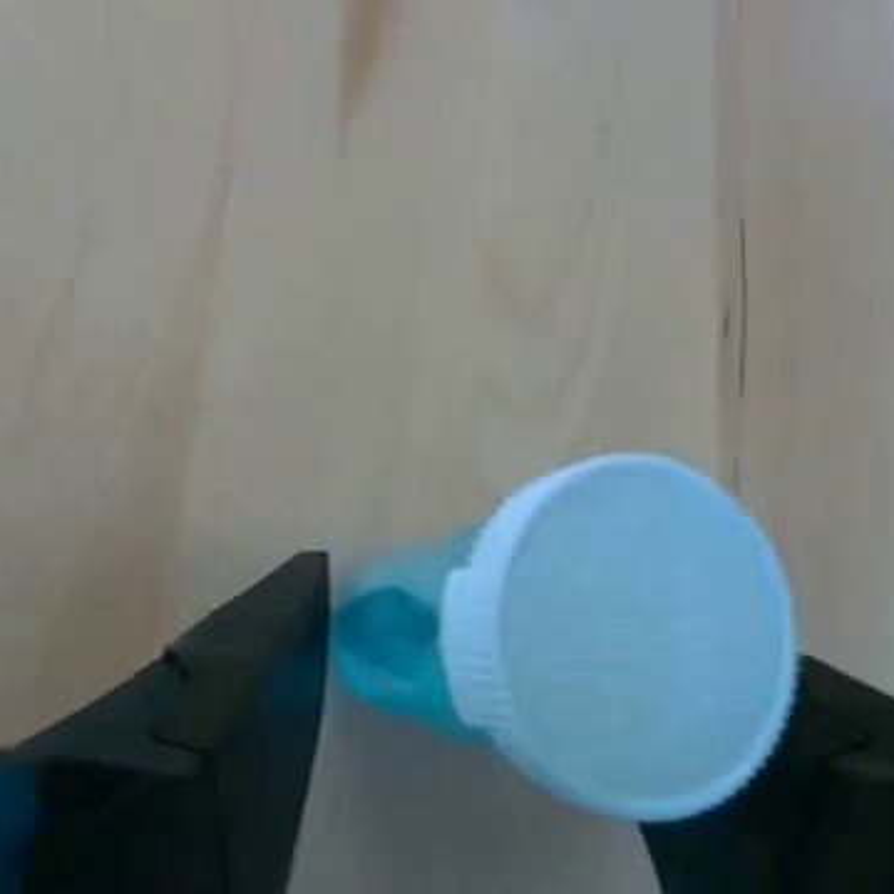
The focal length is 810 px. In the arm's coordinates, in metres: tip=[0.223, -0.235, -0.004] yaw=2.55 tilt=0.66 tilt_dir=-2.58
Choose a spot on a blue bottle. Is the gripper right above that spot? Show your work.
Blue bottle: pixel (617, 632)
Going straight down, the gripper lands at: (472, 593)
Error right in the image ≈ -0.008 m, ignoring height (the point only appears right of the landing spot because of the viewpoint)
Error up in the image ≈ -0.006 m
Image right, in the arm's axes = (cos(yaw), sin(yaw)) = (cos(2.55), sin(2.55)) = (-0.830, 0.558)
Image up, in the arm's axes = (-sin(yaw), cos(yaw)) = (-0.558, -0.830)
Move = error right * image right + error up * image up = -0.008 * (-0.830, 0.558) + (-0.006) * (-0.558, -0.830) = (0.010, 0.001) m
Goal = tip + move = (0.223, -0.235) + (0.010, 0.001) = (0.233, -0.234) m
Length of the move = sqrt(0.010^2 + 0.001^2) = 0.010 m
Lined up (within 0.02 m)? 0.010 < 0.02, so yes
